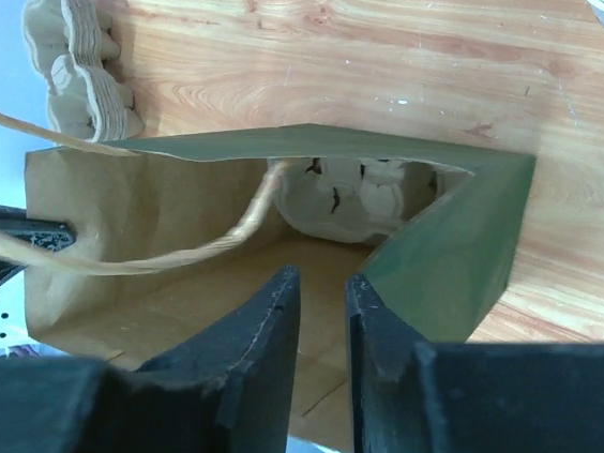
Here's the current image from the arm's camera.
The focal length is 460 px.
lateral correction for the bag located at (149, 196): Left.
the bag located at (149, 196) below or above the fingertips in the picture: Above.
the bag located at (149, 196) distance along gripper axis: 4 inches.
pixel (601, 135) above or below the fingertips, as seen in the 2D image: Above.
